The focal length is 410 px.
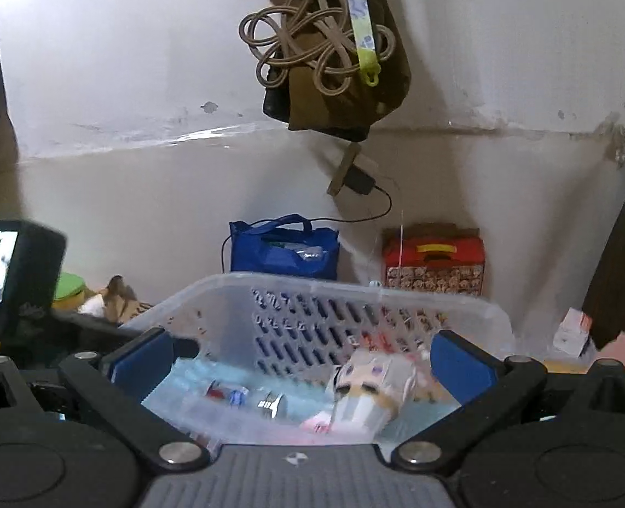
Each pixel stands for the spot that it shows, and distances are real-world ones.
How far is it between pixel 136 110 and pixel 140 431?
104.6 cm

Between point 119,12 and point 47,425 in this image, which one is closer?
point 47,425

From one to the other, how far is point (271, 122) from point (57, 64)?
2.125 feet

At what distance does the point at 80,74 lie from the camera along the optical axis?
899mm

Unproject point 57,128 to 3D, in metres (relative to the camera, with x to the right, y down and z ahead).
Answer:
(-0.712, -0.346, 0.945)

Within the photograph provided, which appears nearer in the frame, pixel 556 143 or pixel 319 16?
pixel 319 16

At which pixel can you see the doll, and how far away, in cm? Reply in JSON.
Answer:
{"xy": [371, 391], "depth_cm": 29.6}

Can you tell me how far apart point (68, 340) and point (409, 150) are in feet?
2.92

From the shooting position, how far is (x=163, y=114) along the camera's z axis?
36.92 inches

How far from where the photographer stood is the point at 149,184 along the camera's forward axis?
39.06 inches

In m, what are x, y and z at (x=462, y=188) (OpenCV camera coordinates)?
(0.382, -0.165, 0.983)

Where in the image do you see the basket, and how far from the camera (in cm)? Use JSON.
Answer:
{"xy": [324, 287], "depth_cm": 37.3}

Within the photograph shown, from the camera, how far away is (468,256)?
0.99 meters

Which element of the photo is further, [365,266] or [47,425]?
[365,266]

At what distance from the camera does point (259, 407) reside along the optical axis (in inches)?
13.32

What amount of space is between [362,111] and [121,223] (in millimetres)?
708

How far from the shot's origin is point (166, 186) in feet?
3.26

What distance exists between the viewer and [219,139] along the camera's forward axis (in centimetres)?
95.5

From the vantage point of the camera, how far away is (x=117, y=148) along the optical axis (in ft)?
3.16
